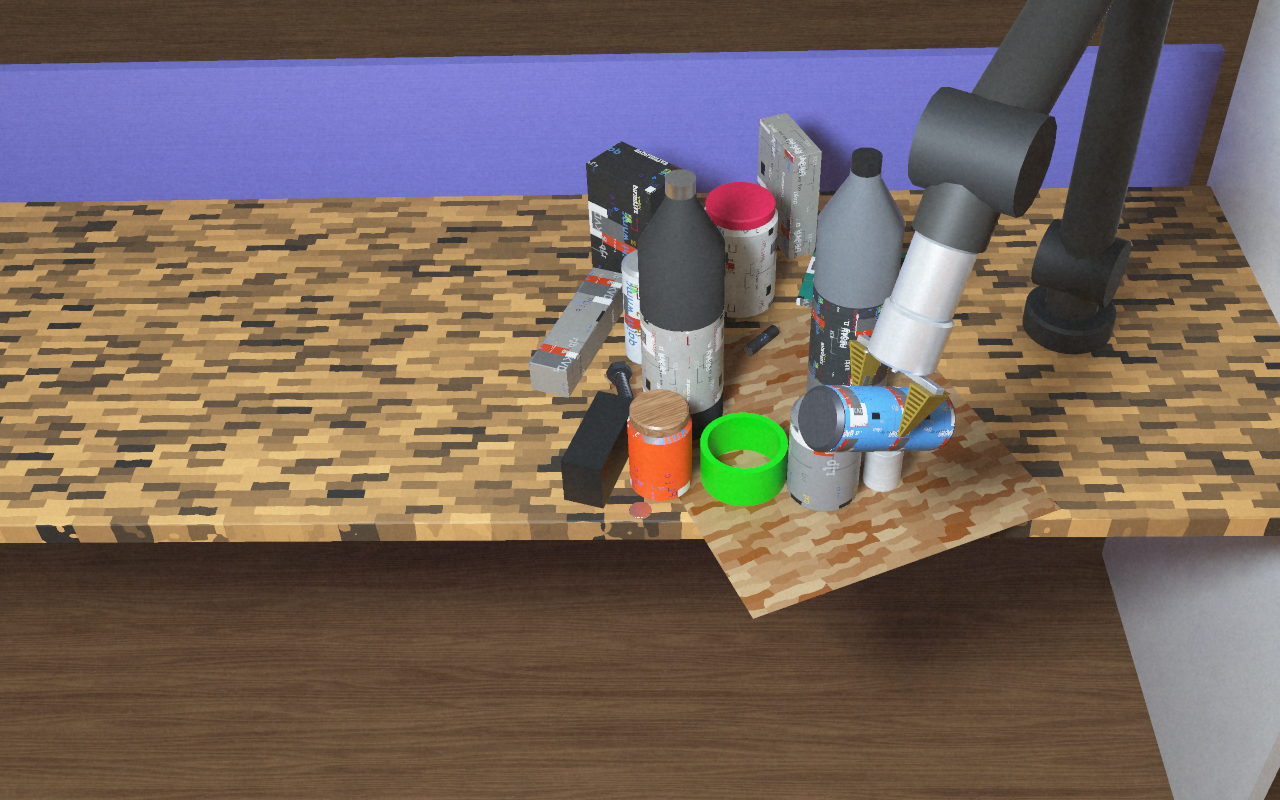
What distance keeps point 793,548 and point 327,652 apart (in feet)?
3.62

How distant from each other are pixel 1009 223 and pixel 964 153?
2.714 ft

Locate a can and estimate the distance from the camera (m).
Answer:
(868, 420), 1.115 m

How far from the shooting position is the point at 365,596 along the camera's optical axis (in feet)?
7.76

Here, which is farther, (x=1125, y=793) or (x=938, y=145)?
(x=1125, y=793)

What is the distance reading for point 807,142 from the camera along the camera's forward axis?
67.33 inches

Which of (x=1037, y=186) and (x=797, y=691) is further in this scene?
(x=797, y=691)

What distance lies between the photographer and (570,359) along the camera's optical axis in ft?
5.23

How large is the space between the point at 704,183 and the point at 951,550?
31.58 inches

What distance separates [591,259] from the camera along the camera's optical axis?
1800 mm

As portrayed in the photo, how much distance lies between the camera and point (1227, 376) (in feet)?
5.26

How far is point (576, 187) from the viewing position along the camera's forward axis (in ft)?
6.69

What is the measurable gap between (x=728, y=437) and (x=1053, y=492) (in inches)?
13.47

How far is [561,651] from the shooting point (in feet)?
7.45

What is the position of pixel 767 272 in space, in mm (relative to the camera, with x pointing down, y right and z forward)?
(-149, 149, 1667)

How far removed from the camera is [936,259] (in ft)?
3.55

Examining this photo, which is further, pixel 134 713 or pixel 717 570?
pixel 717 570

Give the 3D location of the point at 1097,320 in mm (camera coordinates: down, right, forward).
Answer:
(-91, 523, 1627)
